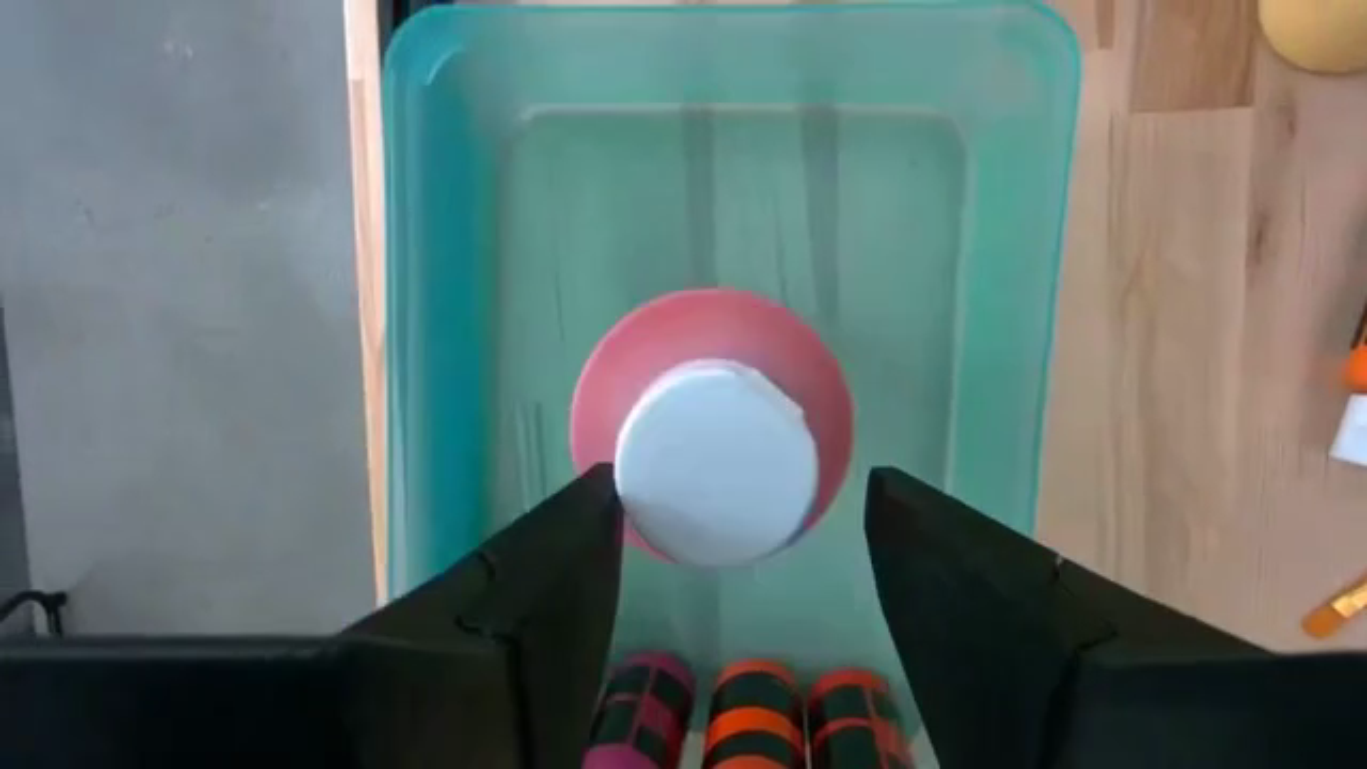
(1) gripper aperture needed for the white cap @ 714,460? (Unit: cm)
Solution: 2.7 cm.
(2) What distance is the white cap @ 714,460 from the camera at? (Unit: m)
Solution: 0.093 m.
